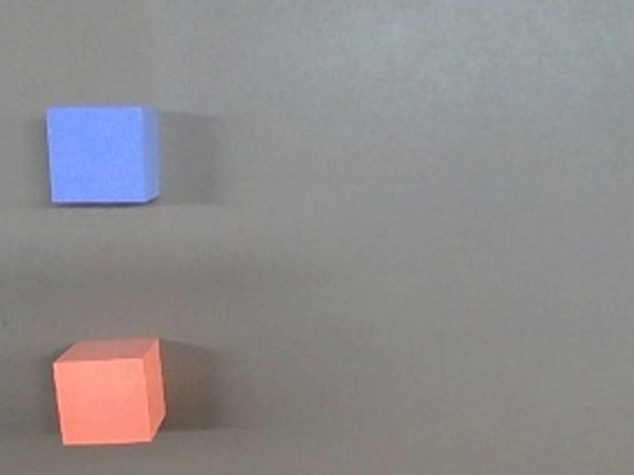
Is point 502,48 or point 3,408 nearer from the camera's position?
point 502,48

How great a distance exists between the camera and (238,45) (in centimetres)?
61.7

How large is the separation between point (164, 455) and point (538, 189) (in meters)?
0.34

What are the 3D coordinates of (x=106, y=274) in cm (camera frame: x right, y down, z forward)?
(-15.4, 2.8, 64.0)

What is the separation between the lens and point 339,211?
631 mm

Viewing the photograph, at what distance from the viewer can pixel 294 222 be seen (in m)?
0.63

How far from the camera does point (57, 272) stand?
0.64 m

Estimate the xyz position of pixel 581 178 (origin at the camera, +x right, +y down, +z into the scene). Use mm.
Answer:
(189, -41, 626)

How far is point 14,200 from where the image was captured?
0.63 m

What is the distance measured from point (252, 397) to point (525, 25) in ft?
1.08

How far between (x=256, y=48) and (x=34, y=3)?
0.504 ft

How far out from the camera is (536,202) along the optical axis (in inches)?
24.76

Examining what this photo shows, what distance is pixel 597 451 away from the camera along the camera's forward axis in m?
0.65

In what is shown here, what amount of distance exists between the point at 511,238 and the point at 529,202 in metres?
0.03

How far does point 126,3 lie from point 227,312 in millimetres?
225

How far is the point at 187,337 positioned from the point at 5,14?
256 mm

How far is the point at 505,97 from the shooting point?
620 mm

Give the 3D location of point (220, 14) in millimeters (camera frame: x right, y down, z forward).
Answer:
(-66, -150, 614)

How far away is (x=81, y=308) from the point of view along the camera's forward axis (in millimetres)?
643
